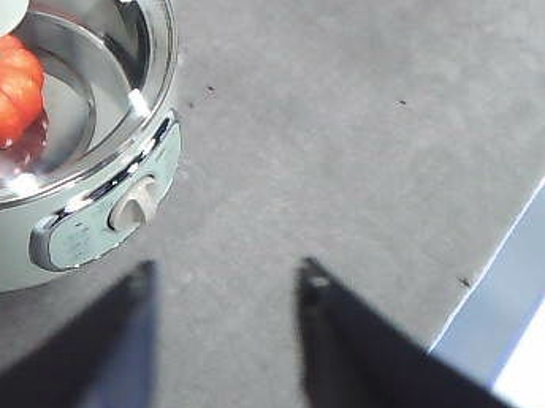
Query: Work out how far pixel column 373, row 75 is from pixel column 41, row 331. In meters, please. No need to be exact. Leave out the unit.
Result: 0.34
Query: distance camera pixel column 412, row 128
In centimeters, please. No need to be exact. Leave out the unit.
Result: 60
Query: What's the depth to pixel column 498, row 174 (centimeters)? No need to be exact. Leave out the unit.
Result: 59
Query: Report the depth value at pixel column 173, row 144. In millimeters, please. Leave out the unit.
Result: 461
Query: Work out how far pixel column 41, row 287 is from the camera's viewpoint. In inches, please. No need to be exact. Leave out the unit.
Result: 19
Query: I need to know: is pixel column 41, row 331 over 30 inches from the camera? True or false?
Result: false
